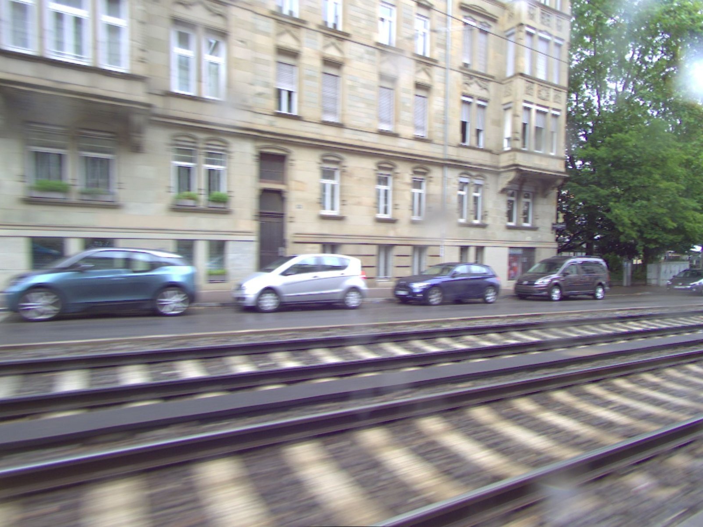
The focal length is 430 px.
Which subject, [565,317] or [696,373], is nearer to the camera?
[696,373]

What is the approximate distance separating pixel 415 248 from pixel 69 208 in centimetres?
1375

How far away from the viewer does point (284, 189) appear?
16.7m

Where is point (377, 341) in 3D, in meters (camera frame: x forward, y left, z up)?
(7.40, -0.45, -1.29)

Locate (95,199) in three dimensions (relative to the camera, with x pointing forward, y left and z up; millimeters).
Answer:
(13377, 7876, 1891)

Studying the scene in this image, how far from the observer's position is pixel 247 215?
51.8ft

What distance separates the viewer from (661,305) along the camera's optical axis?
14111 mm

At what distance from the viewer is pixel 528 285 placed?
17.6 m

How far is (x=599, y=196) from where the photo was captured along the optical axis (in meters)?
23.3

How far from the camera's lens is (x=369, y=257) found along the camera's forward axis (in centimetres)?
1848

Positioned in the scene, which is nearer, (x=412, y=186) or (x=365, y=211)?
(x=365, y=211)

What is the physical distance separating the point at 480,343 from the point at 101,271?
321 inches

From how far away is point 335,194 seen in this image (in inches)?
708

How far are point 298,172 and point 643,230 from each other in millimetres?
18937

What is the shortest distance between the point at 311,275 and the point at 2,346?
735cm

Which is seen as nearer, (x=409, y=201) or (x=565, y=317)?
(x=565, y=317)

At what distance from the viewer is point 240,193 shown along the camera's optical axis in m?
15.7

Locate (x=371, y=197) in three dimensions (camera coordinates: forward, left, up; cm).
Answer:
(1845, -85, 270)

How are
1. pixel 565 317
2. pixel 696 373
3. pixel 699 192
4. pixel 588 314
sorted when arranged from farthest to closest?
pixel 699 192, pixel 588 314, pixel 565 317, pixel 696 373

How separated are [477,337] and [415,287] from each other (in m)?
5.81

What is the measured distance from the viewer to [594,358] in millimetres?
6676

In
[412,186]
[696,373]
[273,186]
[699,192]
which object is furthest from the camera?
[699,192]

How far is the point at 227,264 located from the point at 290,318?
257 inches
